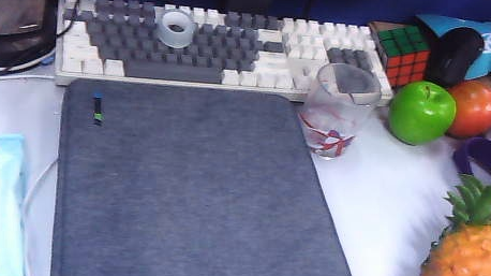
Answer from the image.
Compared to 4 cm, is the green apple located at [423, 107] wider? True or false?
True.
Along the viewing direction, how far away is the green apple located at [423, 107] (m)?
0.625 m.
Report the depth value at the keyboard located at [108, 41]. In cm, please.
59.1 cm.
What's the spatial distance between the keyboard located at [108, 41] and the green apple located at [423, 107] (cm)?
40.4 cm.
